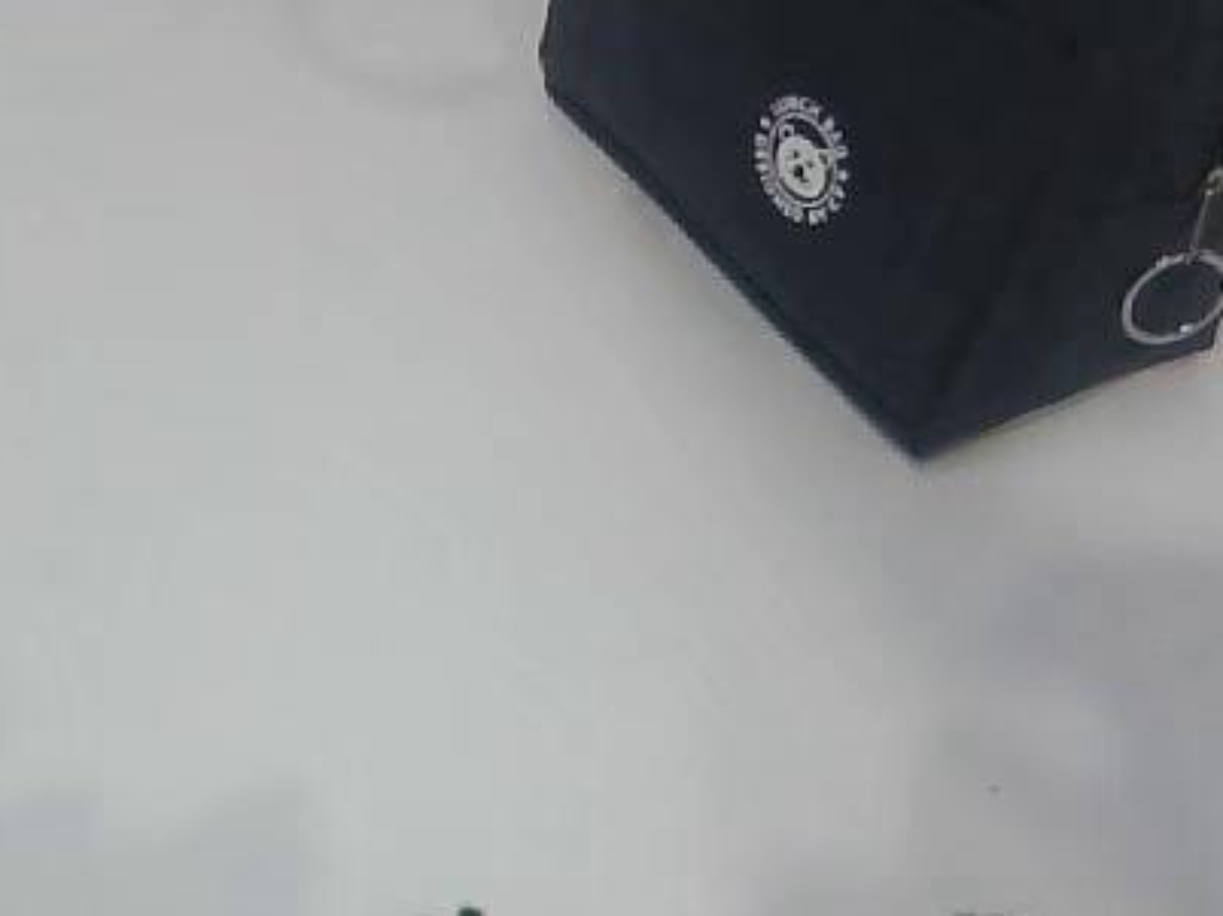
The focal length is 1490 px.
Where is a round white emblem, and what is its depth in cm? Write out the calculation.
Pixel: (798, 141)
Endpoints: (801, 98), (801, 223)
Size in the image = 223 - 98 = 125 px
True size ≈ 3.2 cm
Depth = focal length · true size / size in the image = 1490 · 3.2 / 125 = 38.1 cm
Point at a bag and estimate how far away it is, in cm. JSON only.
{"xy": [968, 165], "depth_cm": 35.6}
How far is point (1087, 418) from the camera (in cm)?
43.1
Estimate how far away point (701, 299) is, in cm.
45.0
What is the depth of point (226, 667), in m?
0.36
